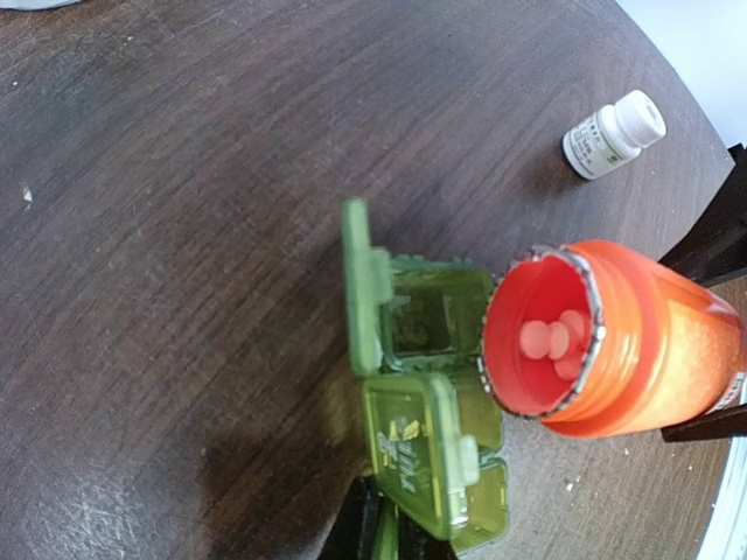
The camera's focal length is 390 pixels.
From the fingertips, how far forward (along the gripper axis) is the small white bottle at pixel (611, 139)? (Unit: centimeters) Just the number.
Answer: 10.8
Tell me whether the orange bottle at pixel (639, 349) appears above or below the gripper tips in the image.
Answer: above
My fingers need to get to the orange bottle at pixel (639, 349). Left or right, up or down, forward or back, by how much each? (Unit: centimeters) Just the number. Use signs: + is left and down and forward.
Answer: (-5.5, -4.5, -0.1)
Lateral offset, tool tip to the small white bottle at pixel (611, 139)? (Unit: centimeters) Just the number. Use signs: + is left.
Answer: -10.4
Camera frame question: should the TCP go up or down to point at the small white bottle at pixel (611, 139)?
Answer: up
